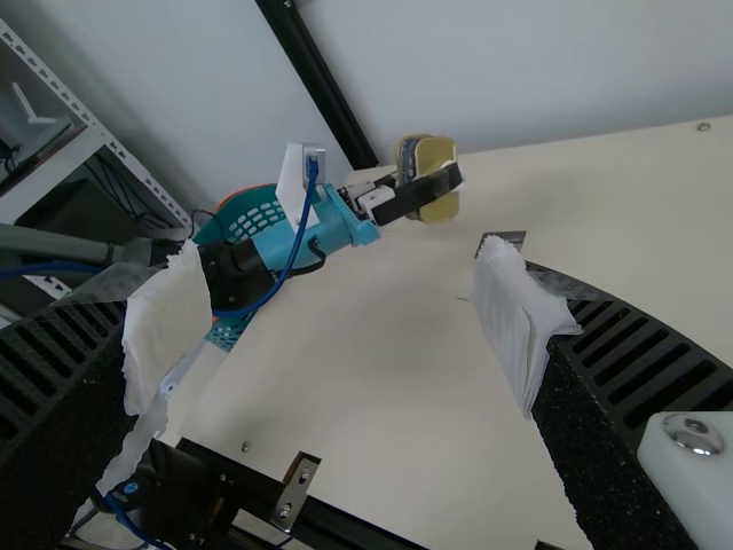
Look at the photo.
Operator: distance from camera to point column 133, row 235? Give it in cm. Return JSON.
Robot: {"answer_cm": 128.5}
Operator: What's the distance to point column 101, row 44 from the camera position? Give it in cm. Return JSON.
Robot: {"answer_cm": 106.9}
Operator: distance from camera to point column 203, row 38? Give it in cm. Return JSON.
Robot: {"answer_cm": 91.3}
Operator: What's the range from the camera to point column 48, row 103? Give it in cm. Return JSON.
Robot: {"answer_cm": 112.5}
